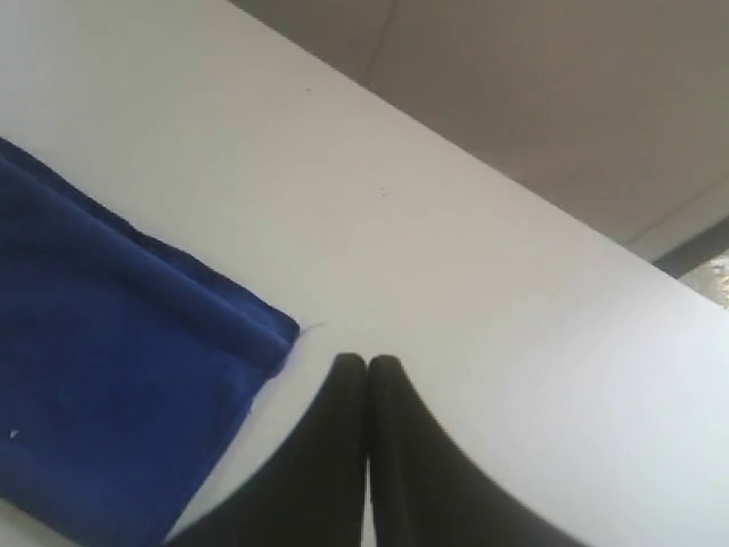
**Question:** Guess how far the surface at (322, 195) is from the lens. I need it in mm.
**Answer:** Looks like 454 mm.

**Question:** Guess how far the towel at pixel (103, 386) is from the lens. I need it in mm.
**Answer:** Looks like 338 mm.

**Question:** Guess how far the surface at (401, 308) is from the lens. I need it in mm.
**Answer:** Looks like 426 mm.

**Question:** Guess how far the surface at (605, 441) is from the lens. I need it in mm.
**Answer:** Looks like 419 mm.

